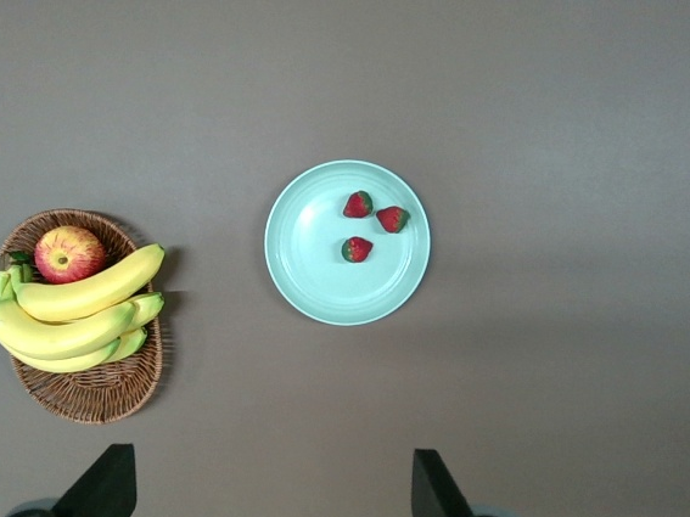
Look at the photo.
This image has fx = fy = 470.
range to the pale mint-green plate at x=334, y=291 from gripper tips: 17 inches
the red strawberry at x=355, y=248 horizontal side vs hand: Right
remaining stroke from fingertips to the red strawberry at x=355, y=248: 16 inches
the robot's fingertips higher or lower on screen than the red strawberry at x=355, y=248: Lower
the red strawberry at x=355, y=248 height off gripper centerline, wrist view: 3 inches up
